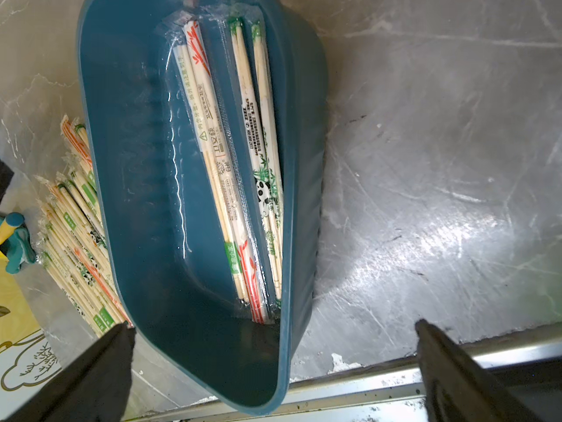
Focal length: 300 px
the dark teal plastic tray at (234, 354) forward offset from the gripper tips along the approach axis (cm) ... 8.1
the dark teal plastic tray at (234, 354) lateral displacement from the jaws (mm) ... left: 24
